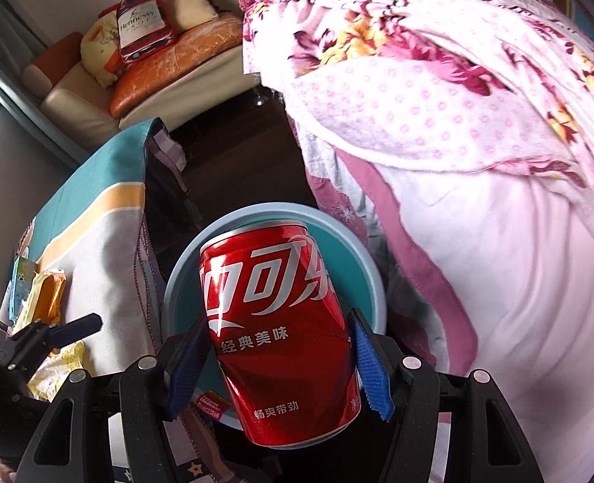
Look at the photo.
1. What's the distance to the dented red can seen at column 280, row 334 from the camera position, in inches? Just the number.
3.6
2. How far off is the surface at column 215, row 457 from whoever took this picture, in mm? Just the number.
193
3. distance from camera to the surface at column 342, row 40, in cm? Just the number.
18.8
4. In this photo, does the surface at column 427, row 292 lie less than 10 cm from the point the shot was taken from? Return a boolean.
false
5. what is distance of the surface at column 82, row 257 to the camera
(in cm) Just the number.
25.1
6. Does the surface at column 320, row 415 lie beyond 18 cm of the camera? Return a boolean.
false
